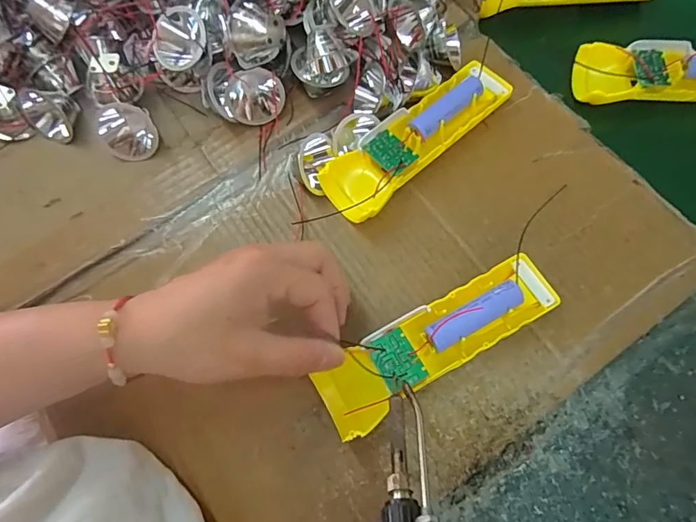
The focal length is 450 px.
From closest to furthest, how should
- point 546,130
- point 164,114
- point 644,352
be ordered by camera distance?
point 644,352 < point 546,130 < point 164,114

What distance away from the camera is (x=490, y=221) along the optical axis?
1.047ft

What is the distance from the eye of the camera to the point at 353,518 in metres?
0.272

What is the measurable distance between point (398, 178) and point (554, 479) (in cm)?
21.4

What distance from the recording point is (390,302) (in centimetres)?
31.3

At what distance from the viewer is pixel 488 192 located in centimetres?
32.6

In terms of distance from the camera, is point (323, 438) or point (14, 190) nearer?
point (323, 438)

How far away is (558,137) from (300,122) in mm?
197

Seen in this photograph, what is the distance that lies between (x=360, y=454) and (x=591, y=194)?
23.5cm

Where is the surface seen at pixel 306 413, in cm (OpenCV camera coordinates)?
(-2.6, 9.8, 29.5)

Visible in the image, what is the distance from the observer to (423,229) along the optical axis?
0.326m

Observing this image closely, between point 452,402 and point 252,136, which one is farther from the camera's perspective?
point 252,136

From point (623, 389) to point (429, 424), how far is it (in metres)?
0.123

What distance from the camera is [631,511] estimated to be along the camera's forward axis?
25.4 cm

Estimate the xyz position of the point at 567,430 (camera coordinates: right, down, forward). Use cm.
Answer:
(13.6, 10.5, 27.4)

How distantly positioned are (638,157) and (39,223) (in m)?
0.482

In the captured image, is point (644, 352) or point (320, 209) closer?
point (644, 352)

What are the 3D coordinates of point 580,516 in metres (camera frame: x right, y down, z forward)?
(0.136, 0.149, 0.258)

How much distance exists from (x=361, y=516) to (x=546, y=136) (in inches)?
11.36

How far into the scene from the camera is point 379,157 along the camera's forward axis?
321mm

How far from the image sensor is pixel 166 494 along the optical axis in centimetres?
26.0

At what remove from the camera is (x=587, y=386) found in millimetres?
277

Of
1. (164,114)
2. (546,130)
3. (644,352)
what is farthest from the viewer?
(164,114)
